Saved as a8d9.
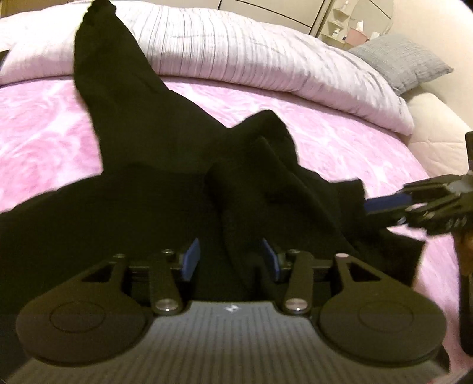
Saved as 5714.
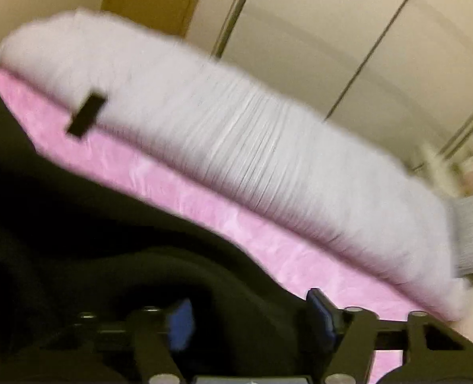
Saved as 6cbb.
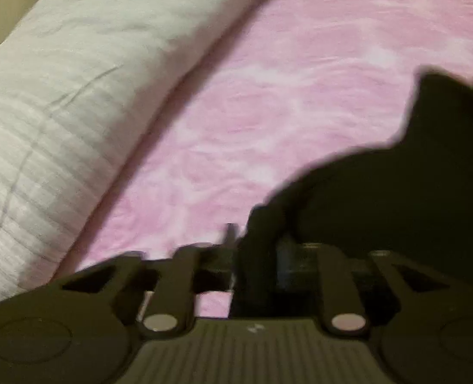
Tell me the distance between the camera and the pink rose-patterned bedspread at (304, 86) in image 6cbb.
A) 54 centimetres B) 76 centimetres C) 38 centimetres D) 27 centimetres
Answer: C
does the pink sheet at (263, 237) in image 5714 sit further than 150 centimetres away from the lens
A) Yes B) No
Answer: B
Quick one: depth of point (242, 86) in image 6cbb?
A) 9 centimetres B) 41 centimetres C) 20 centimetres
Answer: B
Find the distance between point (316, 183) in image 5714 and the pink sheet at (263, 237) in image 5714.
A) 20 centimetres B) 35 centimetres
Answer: A
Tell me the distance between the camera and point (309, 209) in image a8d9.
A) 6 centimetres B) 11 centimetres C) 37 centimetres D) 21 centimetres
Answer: D
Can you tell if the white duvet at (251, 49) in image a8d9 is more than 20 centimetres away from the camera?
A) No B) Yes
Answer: B
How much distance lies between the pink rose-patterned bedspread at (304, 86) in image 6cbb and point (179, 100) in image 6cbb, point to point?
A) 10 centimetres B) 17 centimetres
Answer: B
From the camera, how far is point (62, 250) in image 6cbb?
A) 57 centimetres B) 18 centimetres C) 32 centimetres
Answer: C
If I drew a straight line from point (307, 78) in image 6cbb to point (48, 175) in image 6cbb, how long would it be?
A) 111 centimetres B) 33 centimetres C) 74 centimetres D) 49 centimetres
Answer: B
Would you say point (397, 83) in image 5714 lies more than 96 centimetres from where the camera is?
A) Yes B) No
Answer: A
